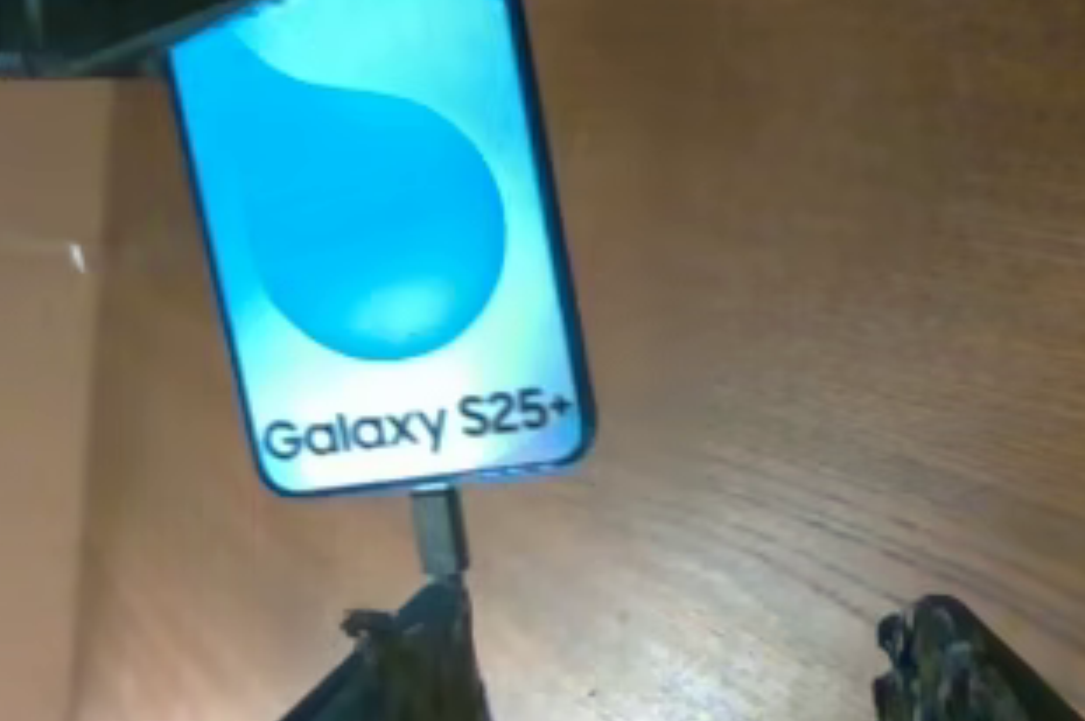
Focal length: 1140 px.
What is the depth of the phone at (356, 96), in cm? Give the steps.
Real span ≈ 6.6 cm
Opposite edges: (184, 128), (529, 66)
Apparent span = √((529 - 184)² + (128 - 66)²) = 351 px
Depth = focal length · real span / apparent span = 1140 · 6.6 / 351 = 21.4 cm
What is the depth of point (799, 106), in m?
0.313
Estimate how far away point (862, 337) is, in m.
0.292
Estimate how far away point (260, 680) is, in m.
0.581
